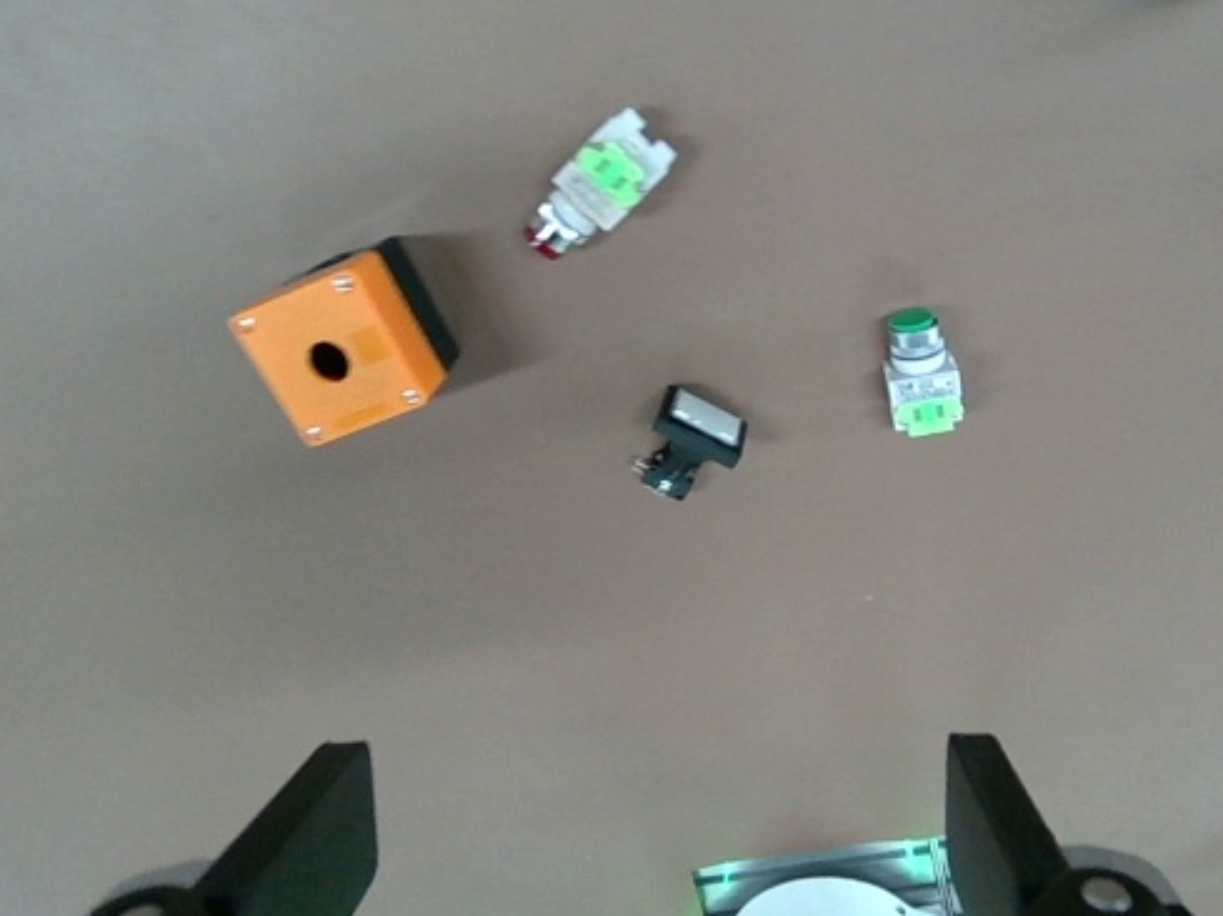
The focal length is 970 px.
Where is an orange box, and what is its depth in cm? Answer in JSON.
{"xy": [351, 346], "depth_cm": 47.5}
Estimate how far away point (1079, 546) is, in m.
0.58
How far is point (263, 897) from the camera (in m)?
0.12
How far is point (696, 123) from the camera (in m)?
0.49
